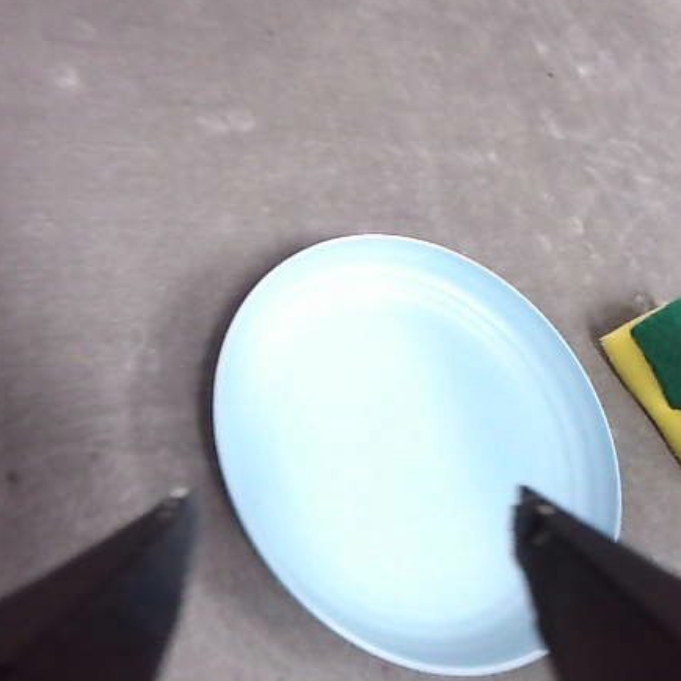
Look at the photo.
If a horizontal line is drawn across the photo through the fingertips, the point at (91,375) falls above it.
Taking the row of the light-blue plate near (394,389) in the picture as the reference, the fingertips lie below it.
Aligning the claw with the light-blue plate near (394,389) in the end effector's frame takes 0.019 m to the right and 0.060 m down.
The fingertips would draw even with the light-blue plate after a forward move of 0.208 m.
